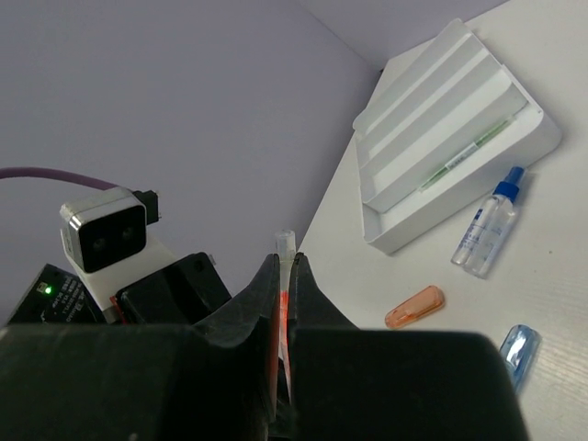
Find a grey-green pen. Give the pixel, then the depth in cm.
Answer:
(465,154), 48.6 cm

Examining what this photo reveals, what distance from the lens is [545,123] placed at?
0.37 meters

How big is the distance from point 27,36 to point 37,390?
30.29 inches

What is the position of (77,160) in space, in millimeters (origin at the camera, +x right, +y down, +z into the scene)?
(-395, -101, 628)

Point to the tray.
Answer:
(514, 138)

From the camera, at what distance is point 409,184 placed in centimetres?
53.8

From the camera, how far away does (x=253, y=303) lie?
0.09m

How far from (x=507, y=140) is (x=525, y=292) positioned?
200mm

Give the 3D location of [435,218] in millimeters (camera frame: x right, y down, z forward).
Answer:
(175, 0, 469)

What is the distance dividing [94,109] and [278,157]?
14.23 inches

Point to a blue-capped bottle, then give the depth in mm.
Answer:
[485, 228], 385 mm

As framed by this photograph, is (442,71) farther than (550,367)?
Yes

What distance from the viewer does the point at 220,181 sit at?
0.74 meters

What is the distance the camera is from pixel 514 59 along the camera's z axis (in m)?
0.50

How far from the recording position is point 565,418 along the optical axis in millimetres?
277

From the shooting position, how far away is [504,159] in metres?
0.40

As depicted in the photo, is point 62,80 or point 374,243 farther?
point 62,80

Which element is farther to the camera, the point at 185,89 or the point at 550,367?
the point at 185,89

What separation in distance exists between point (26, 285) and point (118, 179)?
23.1 centimetres

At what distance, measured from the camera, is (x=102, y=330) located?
0.112 feet
